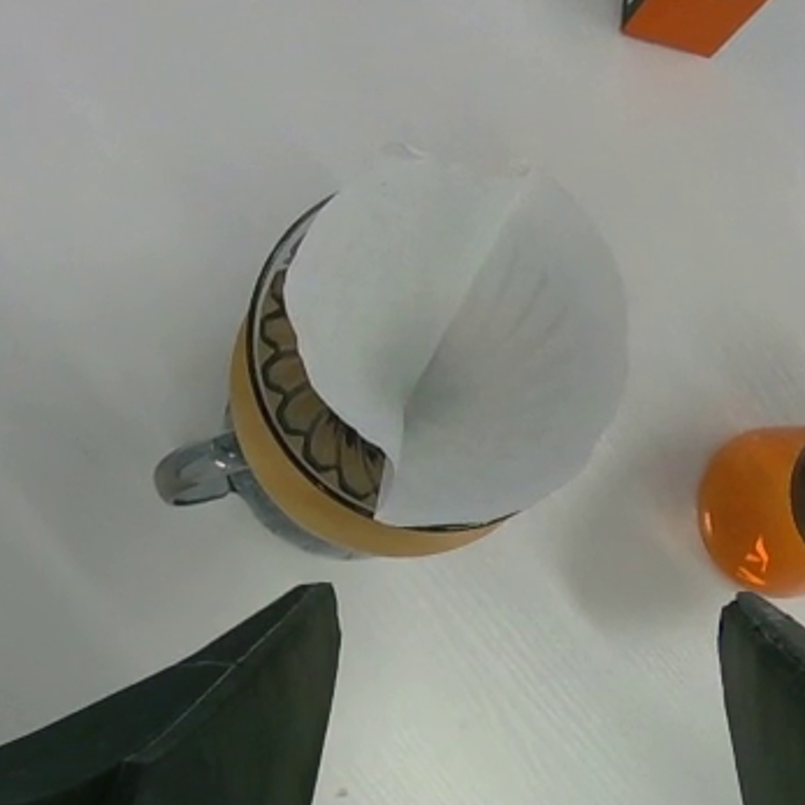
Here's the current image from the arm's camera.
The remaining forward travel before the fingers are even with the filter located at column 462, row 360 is 161 millimeters.
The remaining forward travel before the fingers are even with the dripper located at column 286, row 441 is 98 millimeters.
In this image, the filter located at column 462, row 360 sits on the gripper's left.
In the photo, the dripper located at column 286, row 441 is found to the left of the gripper.
